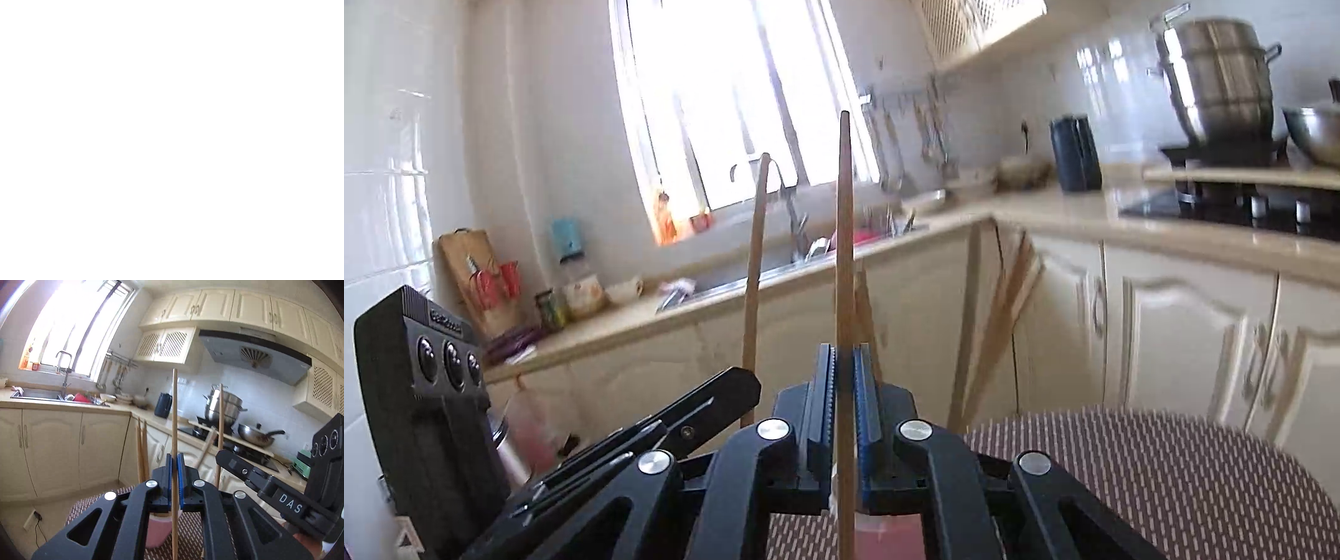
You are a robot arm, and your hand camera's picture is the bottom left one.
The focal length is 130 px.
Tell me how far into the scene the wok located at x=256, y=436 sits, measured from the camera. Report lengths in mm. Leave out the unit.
742
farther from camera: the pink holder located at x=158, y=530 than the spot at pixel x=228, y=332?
no
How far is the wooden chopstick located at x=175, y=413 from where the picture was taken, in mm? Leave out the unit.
153
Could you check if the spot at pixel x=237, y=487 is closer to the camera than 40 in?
yes
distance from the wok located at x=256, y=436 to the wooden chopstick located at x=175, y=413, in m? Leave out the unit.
0.804
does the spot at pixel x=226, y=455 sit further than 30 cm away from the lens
no
